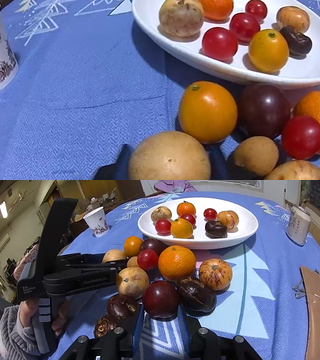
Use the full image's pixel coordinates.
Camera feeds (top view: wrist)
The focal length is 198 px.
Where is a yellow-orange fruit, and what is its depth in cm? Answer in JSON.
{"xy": [207, 112], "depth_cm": 10.9}
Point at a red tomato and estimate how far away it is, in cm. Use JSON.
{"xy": [301, 136], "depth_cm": 9.3}
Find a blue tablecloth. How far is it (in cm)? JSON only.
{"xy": [60, 114], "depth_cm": 14.6}
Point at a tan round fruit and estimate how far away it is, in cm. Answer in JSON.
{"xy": [169, 170], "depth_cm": 9.0}
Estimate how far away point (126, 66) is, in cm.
18.1
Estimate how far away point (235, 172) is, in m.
0.090
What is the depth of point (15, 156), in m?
0.117
